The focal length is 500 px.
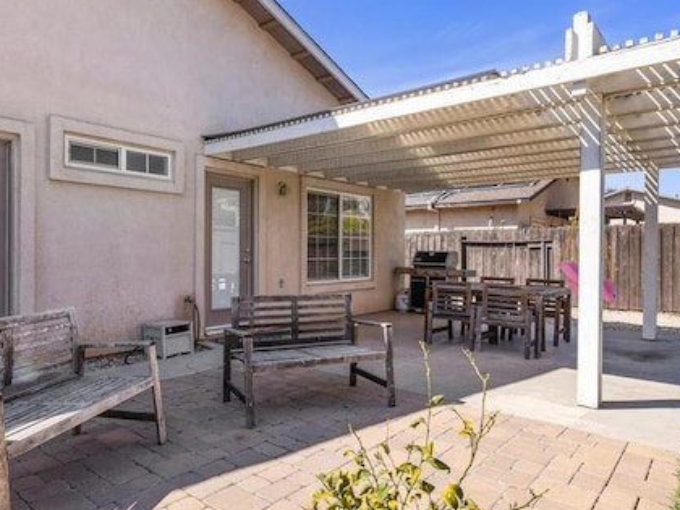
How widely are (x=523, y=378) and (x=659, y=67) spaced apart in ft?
10.2

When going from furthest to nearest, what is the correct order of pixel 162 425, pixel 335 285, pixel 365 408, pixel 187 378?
pixel 335 285 → pixel 187 378 → pixel 365 408 → pixel 162 425

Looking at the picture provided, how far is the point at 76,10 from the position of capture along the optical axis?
18.7 ft

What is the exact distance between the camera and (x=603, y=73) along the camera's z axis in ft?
13.1

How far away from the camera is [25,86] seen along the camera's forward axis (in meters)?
5.21

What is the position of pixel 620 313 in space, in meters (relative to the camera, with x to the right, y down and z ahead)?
(6.15, 1.28, 11.36)

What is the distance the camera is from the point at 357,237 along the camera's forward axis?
10.1 m

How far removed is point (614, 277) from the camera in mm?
11933

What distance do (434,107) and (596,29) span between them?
4.82 ft

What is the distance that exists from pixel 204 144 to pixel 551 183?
1664 centimetres

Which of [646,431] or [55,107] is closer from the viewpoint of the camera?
[646,431]

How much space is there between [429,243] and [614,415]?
10.9 metres

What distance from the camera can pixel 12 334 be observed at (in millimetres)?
2967

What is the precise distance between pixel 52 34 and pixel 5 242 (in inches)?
94.4

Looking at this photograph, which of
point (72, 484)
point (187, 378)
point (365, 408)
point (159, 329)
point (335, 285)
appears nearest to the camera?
point (72, 484)

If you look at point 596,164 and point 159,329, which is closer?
point 596,164

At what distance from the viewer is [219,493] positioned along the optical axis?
106 inches

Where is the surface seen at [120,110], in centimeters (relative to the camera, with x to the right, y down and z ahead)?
(-274, -180, 607)

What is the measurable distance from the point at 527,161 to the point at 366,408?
5358mm

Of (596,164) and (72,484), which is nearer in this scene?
(72,484)

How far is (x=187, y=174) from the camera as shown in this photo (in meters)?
6.73

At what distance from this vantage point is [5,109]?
16.5 feet

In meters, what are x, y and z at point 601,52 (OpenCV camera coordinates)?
(2.05, -1.60, 4.04)
